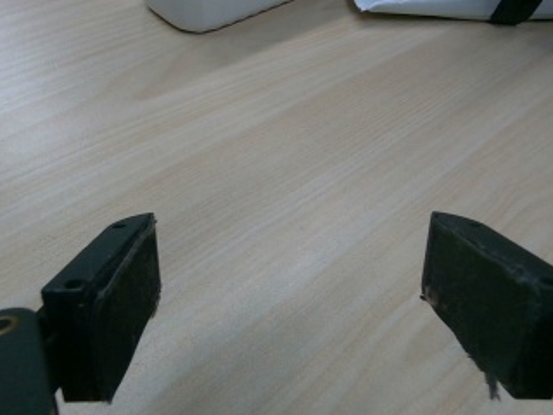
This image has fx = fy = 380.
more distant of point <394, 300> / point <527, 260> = Point <394, 300>.
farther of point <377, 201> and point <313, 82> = Point <313, 82>.
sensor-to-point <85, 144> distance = 17.6 cm.
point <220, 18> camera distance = 23.7 cm.
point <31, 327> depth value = 6.1 cm.
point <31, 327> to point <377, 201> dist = 14.5 cm.
